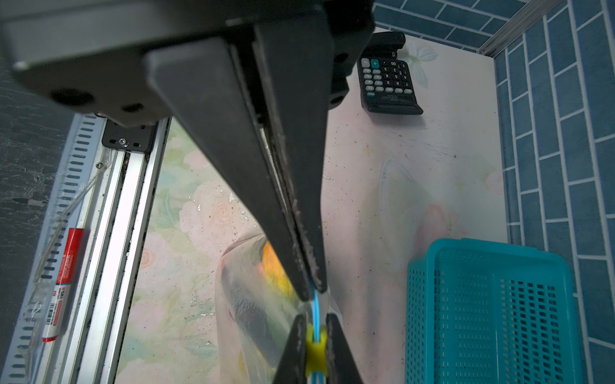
Operator: Ranking the spot at column 101, row 150 and the spot at column 569, row 102 by distance from the camera, which comes out farther?
Robot: the spot at column 569, row 102
Operator: Quick sanity check: the spot at column 484, row 266 more than 60 cm out from the camera?
Robot: no
Operator: Range to the spot at column 115, row 182?
Robot: about 35.5 cm
Operator: Distance from camera to the spot at column 365, row 147: does it exceed 20 cm?
Robot: yes
